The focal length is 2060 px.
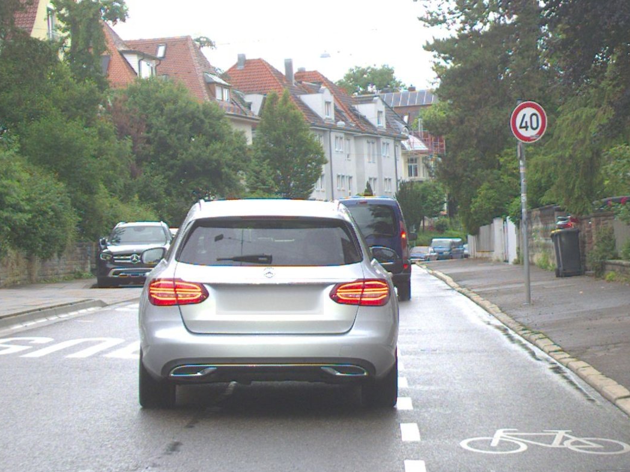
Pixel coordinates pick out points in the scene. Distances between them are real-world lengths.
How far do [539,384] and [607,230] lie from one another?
23309mm

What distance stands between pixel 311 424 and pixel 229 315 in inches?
36.1

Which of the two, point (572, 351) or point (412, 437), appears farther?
point (572, 351)

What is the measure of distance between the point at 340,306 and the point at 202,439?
1.35 metres

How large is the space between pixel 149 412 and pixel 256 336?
129cm

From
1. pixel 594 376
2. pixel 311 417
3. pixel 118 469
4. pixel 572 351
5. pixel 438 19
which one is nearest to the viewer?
pixel 118 469

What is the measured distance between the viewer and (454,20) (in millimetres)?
78130

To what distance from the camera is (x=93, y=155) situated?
5986cm

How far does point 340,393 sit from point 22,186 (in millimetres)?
36896

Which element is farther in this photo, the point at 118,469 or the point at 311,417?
the point at 311,417

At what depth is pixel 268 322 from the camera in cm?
1302

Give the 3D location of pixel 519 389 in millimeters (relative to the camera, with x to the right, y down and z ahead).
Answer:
(1580, 1183, 15905)

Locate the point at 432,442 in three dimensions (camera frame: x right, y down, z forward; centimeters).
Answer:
(69, 122, 1222)

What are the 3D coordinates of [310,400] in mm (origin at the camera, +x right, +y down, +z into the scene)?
(-29, 1197, 15090)

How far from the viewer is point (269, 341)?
12.9 m

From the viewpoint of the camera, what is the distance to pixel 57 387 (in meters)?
16.1

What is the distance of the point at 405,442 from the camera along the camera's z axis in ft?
41.1

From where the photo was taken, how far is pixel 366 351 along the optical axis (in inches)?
513

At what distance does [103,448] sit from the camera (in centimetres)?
1175

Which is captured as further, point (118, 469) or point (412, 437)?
point (412, 437)

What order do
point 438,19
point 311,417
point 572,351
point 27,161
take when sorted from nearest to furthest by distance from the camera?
point 311,417 < point 572,351 < point 27,161 < point 438,19

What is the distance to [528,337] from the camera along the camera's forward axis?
74.9ft

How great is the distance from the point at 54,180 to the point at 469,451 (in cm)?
4462
